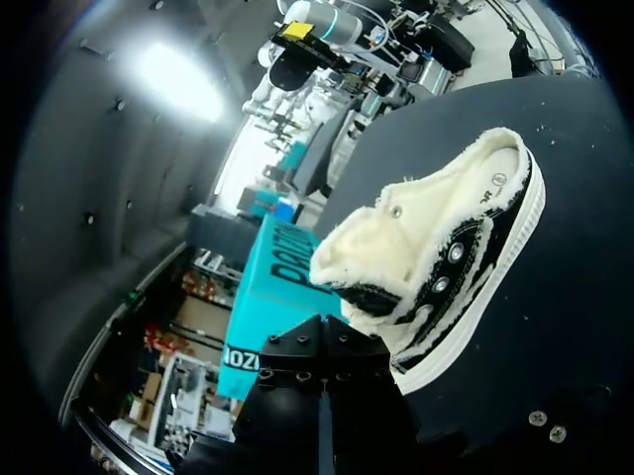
1. What's the distance from my viewpoint to point <200, 384>? No need to be exact.
About 1655 millimetres.
2. Does the camera see point <473, 165> from a shorter distance than point <315, 68>?
Yes
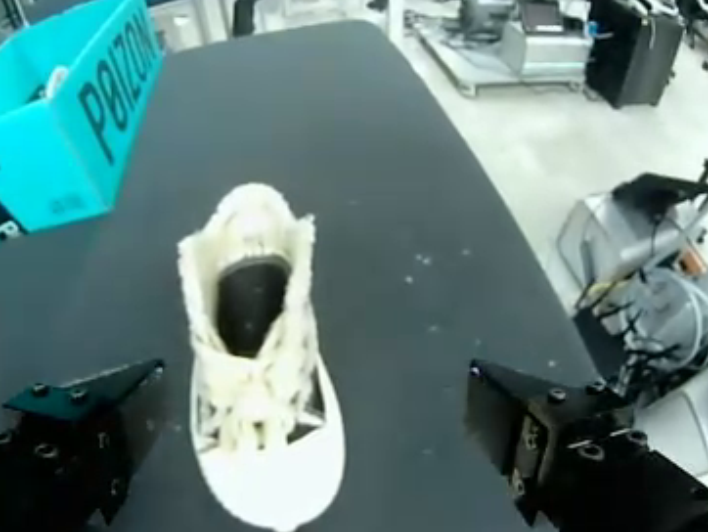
3. What's the distance from my viewpoint to point <28, 151>? No need to be exact.
About 306 millimetres.
4. Does the camera see point <380, 276> from a shorter distance than point <169, 34>?
Yes
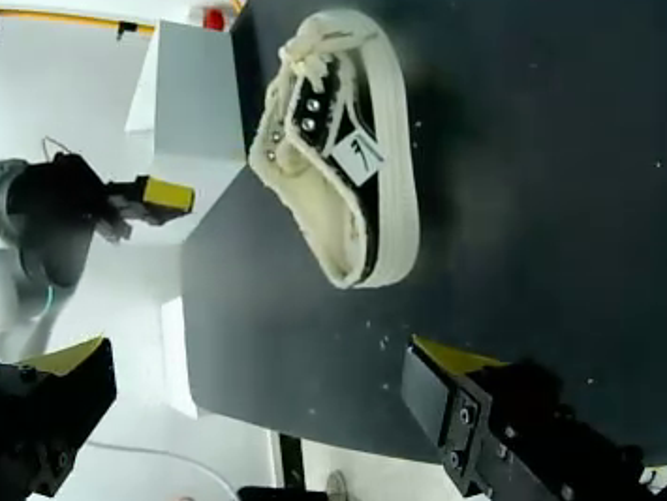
5. What's the distance from my viewpoint to point <493, 398>? No need to be exact.
About 75 millimetres.
6. Does the camera see point <401, 152> from a shorter distance than point <378, 483>?
Yes
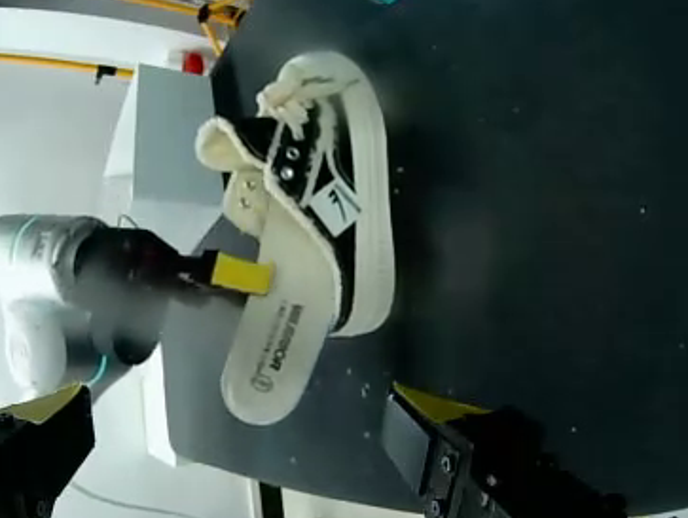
7. What's the distance from my viewpoint to point <366, 456>? No need to be exact.
About 314 millimetres.
8. Does the camera see point <133, 27> from a shorter distance than point <353, 279>?
No
